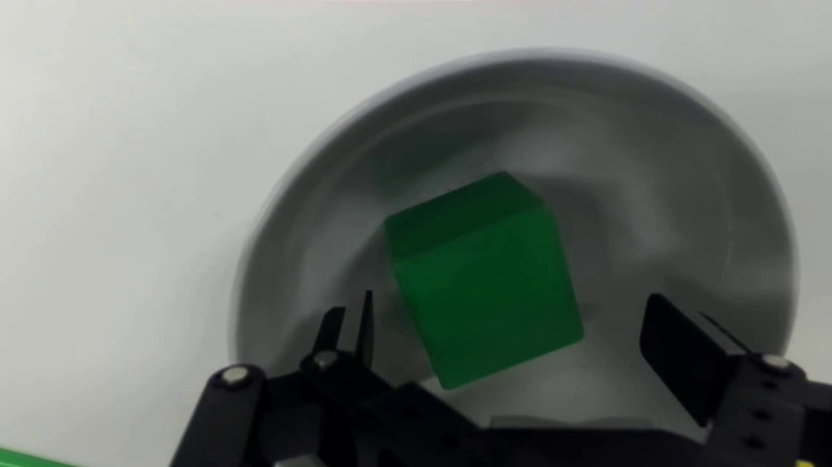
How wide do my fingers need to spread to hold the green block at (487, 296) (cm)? Somewhere near 5.3 cm.
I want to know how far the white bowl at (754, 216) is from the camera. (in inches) The depth is 5.7 in.
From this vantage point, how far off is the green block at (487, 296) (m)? Close to 0.157 m.
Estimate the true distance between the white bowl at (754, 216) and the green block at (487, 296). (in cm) Roughly 8.1 cm.
